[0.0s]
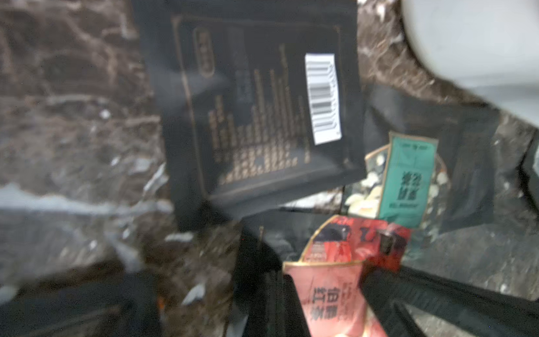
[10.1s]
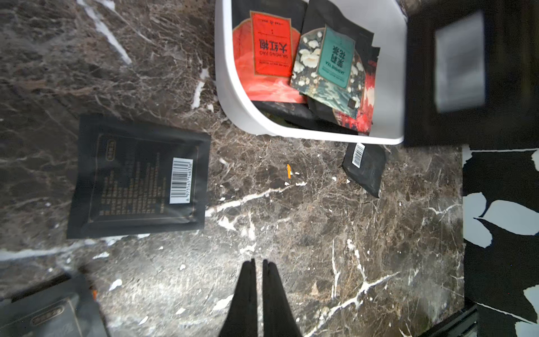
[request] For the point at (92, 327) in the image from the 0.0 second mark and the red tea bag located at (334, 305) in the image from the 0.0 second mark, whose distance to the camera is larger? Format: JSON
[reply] {"estimate": "red tea bag located at (334, 305) in the image from the 0.0 second mark"}
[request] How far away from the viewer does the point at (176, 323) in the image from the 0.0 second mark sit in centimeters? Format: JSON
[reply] {"estimate_cm": 8.5}
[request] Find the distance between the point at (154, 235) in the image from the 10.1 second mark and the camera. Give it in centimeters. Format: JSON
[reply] {"estimate_cm": 15.0}
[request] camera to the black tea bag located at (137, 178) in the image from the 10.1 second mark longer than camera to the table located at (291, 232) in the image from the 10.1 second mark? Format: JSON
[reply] {"estimate": false}
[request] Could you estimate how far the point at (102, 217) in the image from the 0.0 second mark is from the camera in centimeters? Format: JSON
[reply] {"estimate_cm": 7.3}
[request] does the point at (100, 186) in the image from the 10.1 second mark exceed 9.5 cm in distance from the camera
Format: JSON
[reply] {"estimate": true}
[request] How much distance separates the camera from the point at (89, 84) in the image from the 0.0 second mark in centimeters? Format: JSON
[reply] {"estimate_cm": 6.8}
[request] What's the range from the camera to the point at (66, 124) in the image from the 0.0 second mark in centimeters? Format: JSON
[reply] {"estimate_cm": 6.7}
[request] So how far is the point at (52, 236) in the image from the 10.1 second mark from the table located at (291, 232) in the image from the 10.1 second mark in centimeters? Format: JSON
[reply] {"estimate_cm": 19.5}
